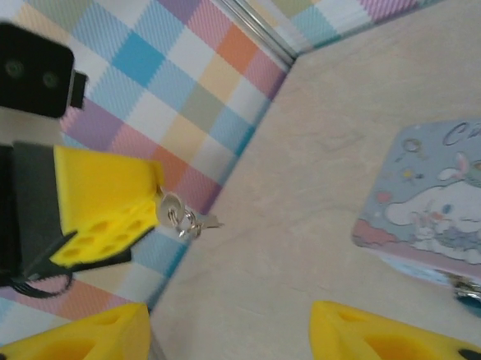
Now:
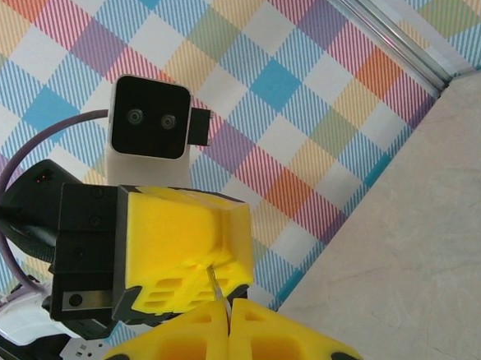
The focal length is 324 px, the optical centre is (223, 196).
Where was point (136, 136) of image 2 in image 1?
moved
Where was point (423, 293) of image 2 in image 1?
[283, 244]
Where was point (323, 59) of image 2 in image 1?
[184, 34]
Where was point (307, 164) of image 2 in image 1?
[180, 140]
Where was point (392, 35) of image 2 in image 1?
[245, 13]
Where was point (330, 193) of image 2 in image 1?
[205, 167]
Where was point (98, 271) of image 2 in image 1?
moved
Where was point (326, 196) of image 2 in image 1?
[202, 169]
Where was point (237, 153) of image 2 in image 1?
[105, 132]
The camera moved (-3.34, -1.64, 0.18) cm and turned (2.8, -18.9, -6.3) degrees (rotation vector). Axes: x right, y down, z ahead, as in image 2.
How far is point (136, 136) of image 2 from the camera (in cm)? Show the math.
Same point in image 1: it moved, so can't triangulate
Depth by eye ≈ 18.1 cm
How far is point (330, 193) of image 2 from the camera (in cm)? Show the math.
Same point in image 1: (205, 167)
Lens distortion: small
With the camera's turn undone = (205, 167) rotated by (-2.8, 18.9, 6.3) degrees = (316, 186)
Parallax in x = 316 - 330 = -14 px
Pixels from centre = 316 - 223 = 93 px
Depth = (focal length · move right - pixels from centre · move ahead) / parallax = (324 · (-3.34) - 93 · 0.18) / (-14) = (-1082.16 - 16.74) / (-14) = -1098.9 / (-14) = 78.5 cm
